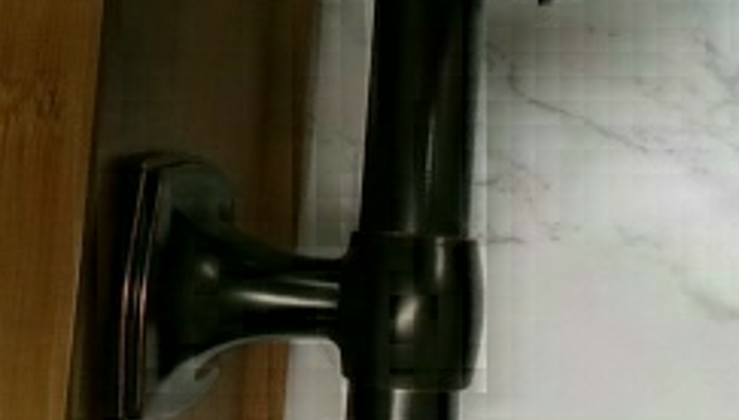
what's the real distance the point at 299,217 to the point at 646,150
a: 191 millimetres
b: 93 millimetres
b
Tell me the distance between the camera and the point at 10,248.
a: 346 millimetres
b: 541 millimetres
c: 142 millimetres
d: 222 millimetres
c
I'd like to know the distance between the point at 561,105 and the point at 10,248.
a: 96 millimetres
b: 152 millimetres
b
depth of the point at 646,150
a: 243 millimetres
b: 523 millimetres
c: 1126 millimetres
a
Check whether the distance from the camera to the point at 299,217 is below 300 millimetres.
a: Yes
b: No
a
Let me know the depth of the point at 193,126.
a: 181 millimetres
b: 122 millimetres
a
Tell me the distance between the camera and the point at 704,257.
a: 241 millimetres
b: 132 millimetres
a
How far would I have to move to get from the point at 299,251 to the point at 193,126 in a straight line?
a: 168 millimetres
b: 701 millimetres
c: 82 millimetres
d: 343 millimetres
c
